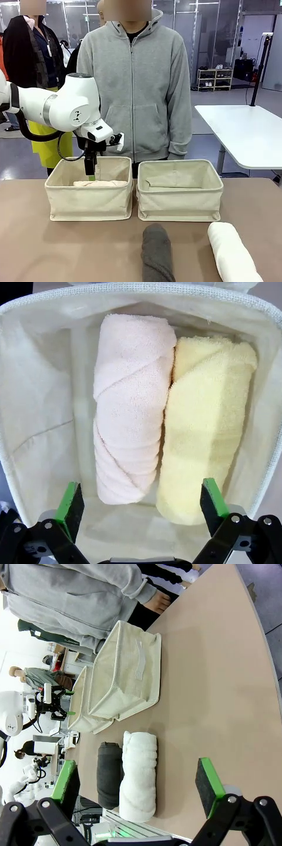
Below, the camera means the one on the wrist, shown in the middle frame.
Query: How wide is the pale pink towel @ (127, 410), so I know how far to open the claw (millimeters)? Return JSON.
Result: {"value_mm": 65}
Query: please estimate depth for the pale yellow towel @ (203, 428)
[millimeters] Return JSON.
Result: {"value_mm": 189}
